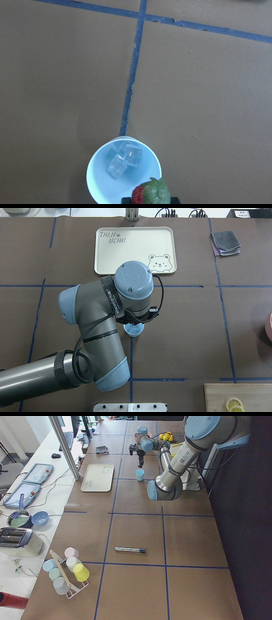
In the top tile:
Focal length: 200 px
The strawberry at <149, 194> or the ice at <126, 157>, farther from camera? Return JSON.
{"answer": "ice"}
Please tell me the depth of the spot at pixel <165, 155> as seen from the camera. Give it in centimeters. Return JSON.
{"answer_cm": 28.9}
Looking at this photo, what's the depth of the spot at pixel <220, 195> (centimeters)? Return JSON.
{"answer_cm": 29.3}
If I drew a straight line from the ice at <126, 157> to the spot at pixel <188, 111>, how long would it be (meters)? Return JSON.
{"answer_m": 0.113}
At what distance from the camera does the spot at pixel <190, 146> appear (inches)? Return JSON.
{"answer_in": 11.5}
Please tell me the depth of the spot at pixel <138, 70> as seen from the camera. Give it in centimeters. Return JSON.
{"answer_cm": 28.8}
